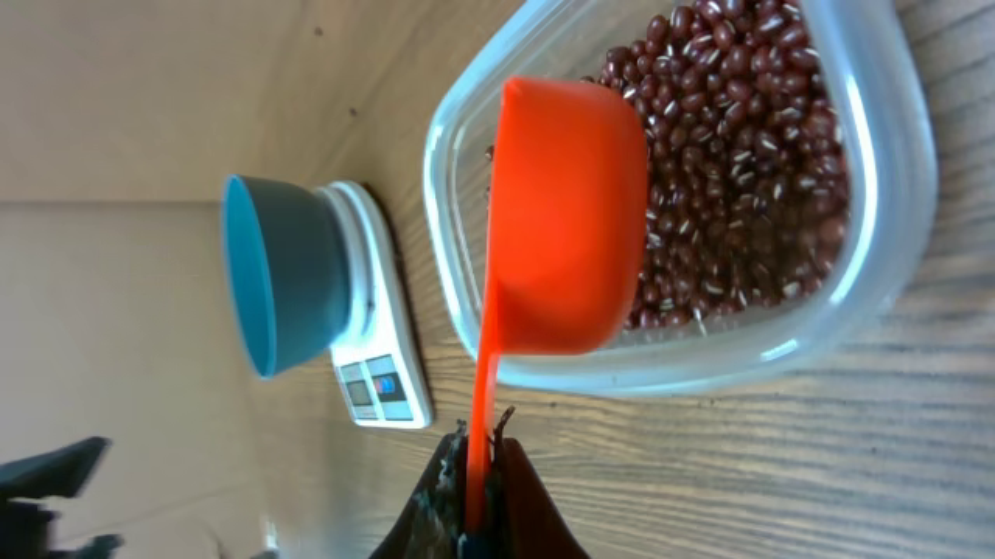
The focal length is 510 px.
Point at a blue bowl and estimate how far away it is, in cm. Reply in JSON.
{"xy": [285, 249], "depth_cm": 35.1}
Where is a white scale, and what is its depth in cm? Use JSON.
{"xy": [375, 350], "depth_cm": 41.7}
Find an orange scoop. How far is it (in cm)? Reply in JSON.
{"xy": [576, 315], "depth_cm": 9.4}
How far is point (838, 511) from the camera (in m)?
0.168
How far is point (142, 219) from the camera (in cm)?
102.3
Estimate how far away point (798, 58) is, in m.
0.127
